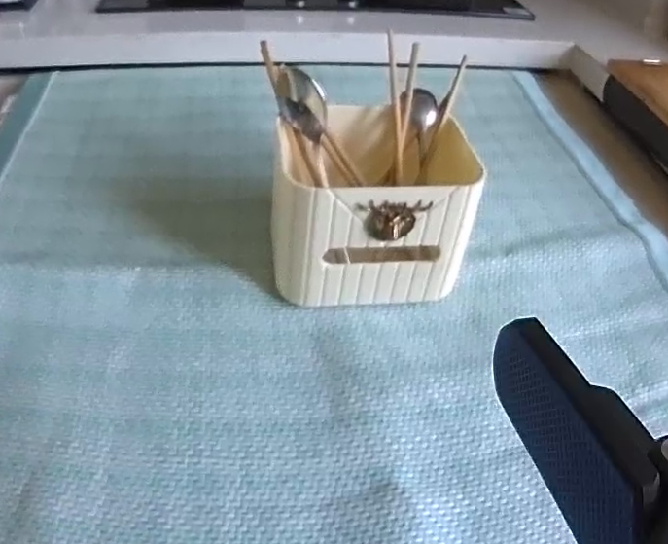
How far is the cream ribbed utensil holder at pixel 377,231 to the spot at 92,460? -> 27.3 cm
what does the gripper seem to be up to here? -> maybe sorting utensils in the holder, but it's not clear
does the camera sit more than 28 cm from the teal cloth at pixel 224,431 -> Yes
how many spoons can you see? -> two
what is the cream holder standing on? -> a light blue woven cloth
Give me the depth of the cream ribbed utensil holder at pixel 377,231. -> 46.7 cm
